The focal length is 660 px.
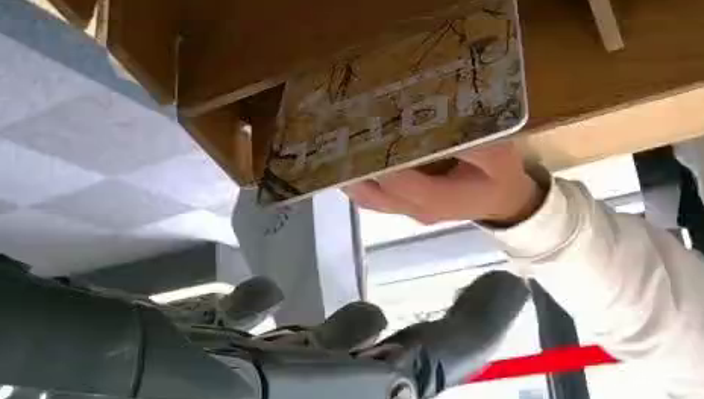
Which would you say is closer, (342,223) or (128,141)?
(342,223)

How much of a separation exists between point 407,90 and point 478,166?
37.1 cm

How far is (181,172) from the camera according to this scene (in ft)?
8.436

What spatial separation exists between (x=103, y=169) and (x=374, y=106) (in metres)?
2.550

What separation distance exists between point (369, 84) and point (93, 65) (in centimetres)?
181.8

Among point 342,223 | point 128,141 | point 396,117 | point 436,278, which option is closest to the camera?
point 396,117

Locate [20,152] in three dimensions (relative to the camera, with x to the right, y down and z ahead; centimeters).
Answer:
(-116.8, -16.7, 229.3)

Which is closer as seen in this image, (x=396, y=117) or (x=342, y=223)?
(x=396, y=117)

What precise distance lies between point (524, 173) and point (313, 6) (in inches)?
16.18

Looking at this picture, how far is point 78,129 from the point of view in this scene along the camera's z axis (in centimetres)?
215.0

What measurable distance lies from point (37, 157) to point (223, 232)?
1253 mm

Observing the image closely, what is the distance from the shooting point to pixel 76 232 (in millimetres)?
3277

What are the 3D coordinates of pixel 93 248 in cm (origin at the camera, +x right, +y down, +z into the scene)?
(-139.6, 26.0, 354.4)

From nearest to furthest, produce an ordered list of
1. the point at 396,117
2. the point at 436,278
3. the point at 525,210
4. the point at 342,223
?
the point at 396,117
the point at 525,210
the point at 342,223
the point at 436,278

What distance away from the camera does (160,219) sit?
315.1cm

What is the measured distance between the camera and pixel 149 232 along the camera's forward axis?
3.364m

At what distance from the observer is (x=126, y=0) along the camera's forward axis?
0.154 metres

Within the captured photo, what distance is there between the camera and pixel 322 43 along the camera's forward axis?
0.144 metres

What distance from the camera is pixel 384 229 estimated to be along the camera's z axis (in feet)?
11.574

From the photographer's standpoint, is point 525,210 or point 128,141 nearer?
point 525,210

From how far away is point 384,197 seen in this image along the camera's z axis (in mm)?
494

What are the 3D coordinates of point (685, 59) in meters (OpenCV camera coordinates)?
(0.068, -0.028, 0.132)

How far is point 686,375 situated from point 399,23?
71.6 centimetres
